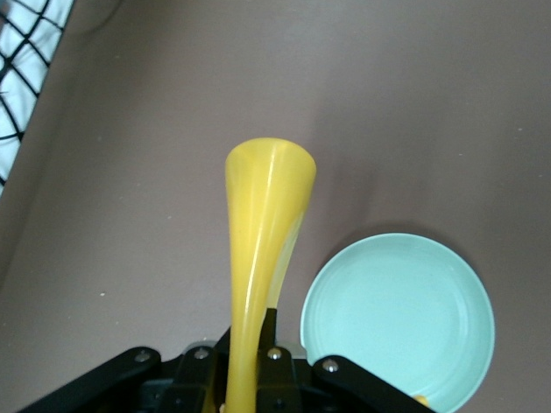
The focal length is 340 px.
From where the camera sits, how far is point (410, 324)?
365mm

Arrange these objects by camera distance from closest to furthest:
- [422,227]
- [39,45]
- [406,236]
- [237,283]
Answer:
[237,283] → [406,236] → [422,227] → [39,45]

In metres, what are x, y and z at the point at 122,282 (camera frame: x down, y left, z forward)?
(0.086, 0.173, 0.383)

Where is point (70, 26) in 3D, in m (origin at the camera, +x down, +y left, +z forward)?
(-0.213, 0.242, 0.399)

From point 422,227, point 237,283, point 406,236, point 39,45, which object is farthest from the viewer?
point 39,45

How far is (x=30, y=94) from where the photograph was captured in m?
0.40

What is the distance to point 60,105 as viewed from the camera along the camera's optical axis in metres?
0.40

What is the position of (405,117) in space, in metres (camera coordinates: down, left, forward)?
(-0.101, -0.146, 0.380)

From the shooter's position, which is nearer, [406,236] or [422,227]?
[406,236]

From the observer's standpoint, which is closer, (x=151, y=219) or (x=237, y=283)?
(x=237, y=283)

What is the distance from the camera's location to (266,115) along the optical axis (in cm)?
38.6

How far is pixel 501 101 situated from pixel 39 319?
1.898 ft

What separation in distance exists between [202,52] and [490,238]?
1.275 feet

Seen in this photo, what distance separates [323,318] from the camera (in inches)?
14.38

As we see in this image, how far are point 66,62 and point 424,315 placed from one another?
1.641ft

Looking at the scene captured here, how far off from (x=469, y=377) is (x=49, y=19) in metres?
0.62

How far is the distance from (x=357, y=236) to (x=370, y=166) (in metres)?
0.08

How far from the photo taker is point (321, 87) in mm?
385

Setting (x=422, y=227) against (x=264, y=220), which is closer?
(x=264, y=220)

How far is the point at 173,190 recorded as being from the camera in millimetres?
386

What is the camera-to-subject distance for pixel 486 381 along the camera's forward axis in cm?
36.4

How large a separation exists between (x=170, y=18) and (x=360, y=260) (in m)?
0.35

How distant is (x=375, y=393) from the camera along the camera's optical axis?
9.6 centimetres
